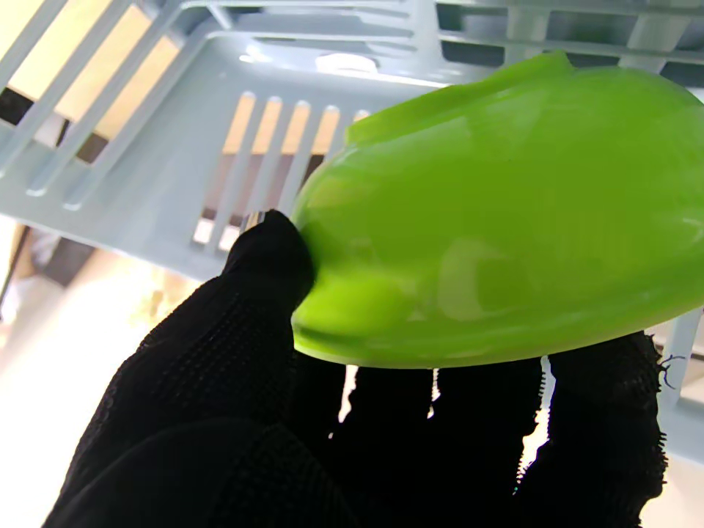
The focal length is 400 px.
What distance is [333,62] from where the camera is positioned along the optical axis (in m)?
0.223

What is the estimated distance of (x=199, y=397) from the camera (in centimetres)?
6.1

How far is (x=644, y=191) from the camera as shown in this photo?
0.259ft

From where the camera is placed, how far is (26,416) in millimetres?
714

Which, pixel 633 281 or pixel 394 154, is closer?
pixel 633 281

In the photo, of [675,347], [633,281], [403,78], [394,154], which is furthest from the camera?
[403,78]

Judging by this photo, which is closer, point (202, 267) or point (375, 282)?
point (375, 282)

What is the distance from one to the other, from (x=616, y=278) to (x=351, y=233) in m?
0.056

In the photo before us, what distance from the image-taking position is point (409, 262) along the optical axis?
0.298 ft

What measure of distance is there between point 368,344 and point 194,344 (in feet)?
0.141

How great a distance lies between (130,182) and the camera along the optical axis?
245 mm

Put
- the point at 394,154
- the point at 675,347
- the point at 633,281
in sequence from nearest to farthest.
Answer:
the point at 633,281, the point at 394,154, the point at 675,347

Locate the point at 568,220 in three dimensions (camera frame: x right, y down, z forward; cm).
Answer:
(4.3, -0.9, 8.0)

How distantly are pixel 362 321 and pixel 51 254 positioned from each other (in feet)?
3.552

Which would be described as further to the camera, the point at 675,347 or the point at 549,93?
the point at 675,347

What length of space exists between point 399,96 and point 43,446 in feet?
2.680

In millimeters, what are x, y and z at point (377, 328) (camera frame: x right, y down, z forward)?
(6, 15, 96)

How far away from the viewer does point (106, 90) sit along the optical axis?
0.208m

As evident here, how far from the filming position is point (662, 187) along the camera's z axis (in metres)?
0.079

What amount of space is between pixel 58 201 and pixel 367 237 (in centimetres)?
21.3

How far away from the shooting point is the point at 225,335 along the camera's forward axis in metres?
0.069

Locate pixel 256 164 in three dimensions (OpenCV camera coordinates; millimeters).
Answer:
(-60, -62, 254)

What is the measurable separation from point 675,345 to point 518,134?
13.9cm
